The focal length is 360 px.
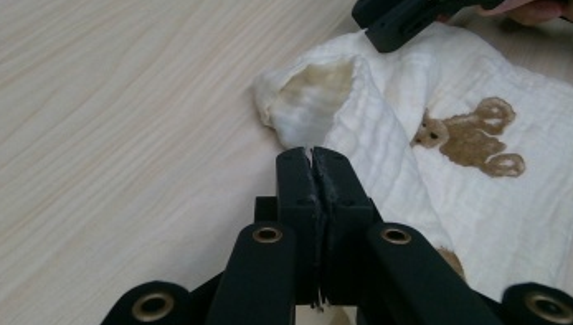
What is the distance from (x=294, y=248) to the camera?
70mm

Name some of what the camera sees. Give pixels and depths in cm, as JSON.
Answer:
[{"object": "cloth", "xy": [456, 98], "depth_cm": 24.3}]

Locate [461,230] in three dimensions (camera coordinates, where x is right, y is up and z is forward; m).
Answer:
(0.094, -0.036, 0.194)

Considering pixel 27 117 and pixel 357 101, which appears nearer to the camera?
pixel 357 101

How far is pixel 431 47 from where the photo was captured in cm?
25.4

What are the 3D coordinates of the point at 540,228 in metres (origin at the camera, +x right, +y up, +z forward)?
(0.139, -0.036, 0.199)

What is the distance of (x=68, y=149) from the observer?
0.653ft

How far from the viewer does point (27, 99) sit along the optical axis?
0.704 feet

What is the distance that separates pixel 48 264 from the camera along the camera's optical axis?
166mm

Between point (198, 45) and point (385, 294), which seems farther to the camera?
point (198, 45)

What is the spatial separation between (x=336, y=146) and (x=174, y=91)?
0.120 m

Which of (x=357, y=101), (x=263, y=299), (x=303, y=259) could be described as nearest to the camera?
(x=263, y=299)

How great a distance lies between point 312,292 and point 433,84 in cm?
19.8

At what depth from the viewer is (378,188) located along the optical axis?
167mm

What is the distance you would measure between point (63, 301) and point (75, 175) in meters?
0.066

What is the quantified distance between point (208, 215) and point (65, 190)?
78 mm

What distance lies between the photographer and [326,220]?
0.085 m

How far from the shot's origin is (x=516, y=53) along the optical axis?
27.4cm
